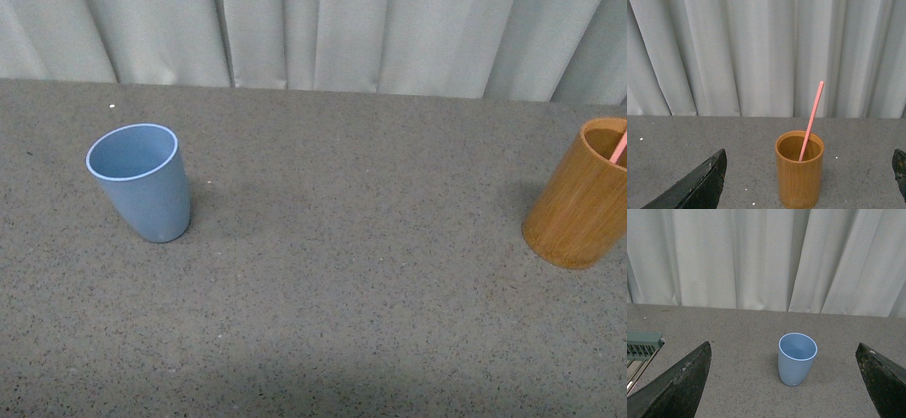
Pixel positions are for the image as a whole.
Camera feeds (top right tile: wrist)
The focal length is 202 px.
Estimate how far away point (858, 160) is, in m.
0.485
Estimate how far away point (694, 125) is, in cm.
60.4
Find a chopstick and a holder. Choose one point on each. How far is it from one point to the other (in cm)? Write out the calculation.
Chopstick: pixel (811, 118), depth: about 36.0 cm
Holder: pixel (800, 177), depth: about 32.4 cm
Gap in the image plane: about 9.6 cm
Depth gap = 36.0 - 32.4 = 3.6 cm
Straight-line distance = sqrt(gap in the image plane^2 + depth gap^2) = sqrt(9.6^2 + 3.6^2) = 10.3 cm
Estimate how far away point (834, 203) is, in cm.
38.7
